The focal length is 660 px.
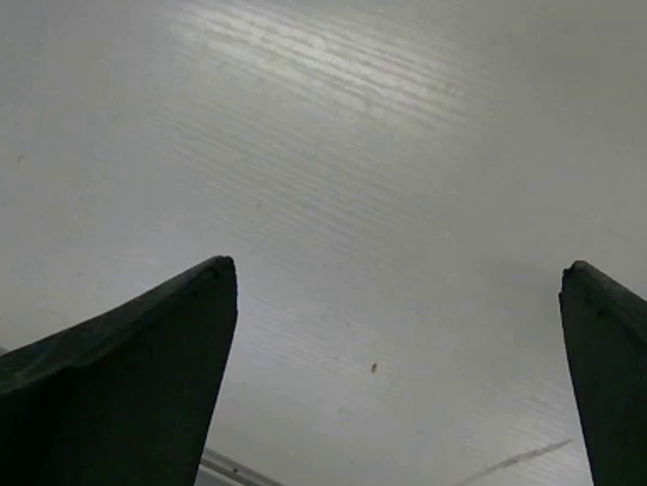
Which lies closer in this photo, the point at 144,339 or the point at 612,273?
the point at 144,339

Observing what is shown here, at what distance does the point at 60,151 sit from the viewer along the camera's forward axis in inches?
15.01

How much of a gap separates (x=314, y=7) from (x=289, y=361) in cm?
18.1

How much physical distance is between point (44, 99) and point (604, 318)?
1.148 feet

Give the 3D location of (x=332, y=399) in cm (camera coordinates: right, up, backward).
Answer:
(0.6, -8.0, -34.8)

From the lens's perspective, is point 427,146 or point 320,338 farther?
point 320,338

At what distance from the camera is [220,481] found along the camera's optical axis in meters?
0.38

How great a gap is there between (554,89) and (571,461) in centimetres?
17.9

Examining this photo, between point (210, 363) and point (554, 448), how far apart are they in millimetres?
231

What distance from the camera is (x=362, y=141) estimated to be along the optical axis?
323 millimetres

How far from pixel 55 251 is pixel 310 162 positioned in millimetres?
160

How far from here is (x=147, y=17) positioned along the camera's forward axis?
0.35m

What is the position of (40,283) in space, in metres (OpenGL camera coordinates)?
(-0.157, -0.021, -0.398)

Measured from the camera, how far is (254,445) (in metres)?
0.37

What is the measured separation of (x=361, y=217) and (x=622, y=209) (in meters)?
0.13

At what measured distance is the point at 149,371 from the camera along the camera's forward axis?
111 mm

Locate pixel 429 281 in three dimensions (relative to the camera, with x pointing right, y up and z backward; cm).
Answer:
(5.3, -1.9, -32.2)

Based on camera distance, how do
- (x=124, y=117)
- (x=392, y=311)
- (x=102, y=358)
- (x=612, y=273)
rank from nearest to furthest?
(x=102, y=358), (x=612, y=273), (x=392, y=311), (x=124, y=117)

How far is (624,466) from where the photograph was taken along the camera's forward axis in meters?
0.10

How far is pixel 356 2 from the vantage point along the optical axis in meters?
0.31

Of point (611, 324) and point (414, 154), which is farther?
point (414, 154)

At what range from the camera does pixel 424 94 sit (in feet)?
1.01

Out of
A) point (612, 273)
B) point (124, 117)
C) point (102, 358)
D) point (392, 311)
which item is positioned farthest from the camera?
point (124, 117)
